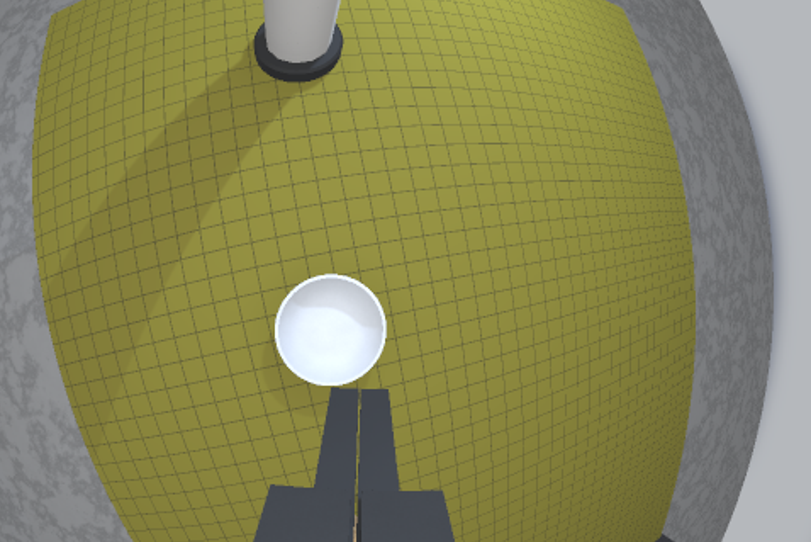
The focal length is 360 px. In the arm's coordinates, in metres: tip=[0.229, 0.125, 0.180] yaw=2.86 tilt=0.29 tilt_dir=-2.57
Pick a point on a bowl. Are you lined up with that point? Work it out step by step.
Bowl: pixel (329, 330)
Spot straight below the gripper: (323, 338)
Offset right in the image: about 0.006 m
Offset up in the image: about 0.008 m
Image right, in the arm's axes = (cos(yaw), sin(yaw)) = (cos(2.86), sin(2.86)) = (-0.961, 0.278)
Image up, in the arm's axes = (-sin(yaw), cos(yaw)) = (-0.278, -0.961)
Move = offset right * image right + offset up * image up = 0.006 * (-0.961, 0.278) + 0.008 * (-0.278, -0.961) = (-0.008, -0.006) m
Goal = tip + move = (0.229, 0.125) + (-0.008, -0.006) = (0.221, 0.119) m
Length of the move = sqrt((-0.008)^2 + (-0.006)^2) = 0.010 m
Lined up (within 0.02 m)? 0.010 < 0.02, so yes
